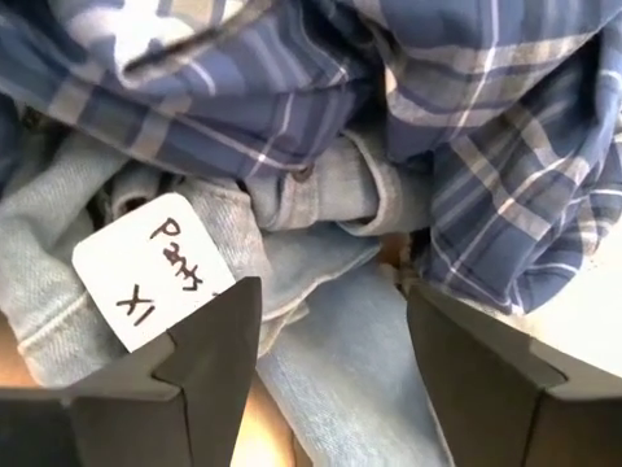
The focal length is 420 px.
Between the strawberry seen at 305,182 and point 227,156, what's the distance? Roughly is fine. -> I can't tell, because I don't see any strawberry.
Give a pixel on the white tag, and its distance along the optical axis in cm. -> 156,279, 12 cm
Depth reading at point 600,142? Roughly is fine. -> Around 13 cm.
